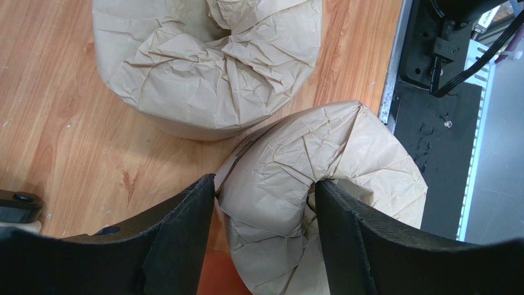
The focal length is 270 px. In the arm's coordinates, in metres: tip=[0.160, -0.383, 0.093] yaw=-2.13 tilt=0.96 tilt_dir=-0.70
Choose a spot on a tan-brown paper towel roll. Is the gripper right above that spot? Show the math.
Tan-brown paper towel roll: at (332, 142)
Spot straight below the gripper: (264, 183)
Offset right in the image ≈ 0.025 m
Offset up in the image ≈ 0.020 m
Image right, in the arm's axes = (cos(yaw), sin(yaw)) = (cos(-2.13), sin(-2.13)) = (-0.531, -0.848)
Image up, in the arm's axes = (-sin(yaw), cos(yaw)) = (0.848, -0.531)
Move = offset right × image right + offset up × image up = 0.025 × (-0.531, -0.848) + 0.020 × (0.848, -0.531) = (0.004, -0.032) m
Goal = tip + move = (0.160, -0.383) + (0.004, -0.032) = (0.164, -0.415) m
Distance to move = √(0.004² + (-0.032)²) = 0.032 m
Lined up (within 0.02 m)? 0.032 ≥ 0.02, so no
